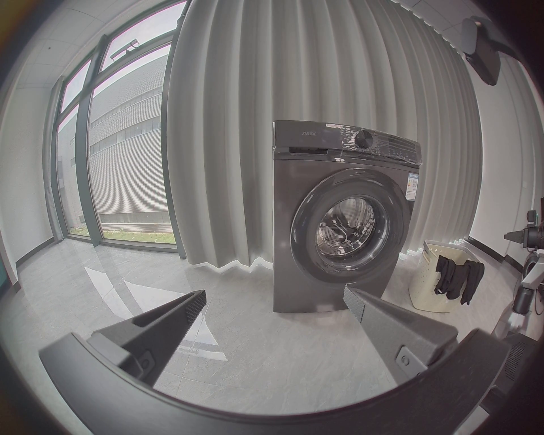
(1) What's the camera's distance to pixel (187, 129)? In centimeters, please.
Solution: Approx. 74.8 centimeters
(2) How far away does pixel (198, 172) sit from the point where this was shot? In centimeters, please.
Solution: Approx. 82.1 centimeters
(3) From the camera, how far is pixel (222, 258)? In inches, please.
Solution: Approx. 39.6 inches
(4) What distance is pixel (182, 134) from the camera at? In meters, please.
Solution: Approx. 0.752 meters
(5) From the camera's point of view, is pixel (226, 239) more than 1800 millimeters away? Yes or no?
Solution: No
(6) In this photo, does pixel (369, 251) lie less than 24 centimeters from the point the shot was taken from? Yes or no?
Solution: No
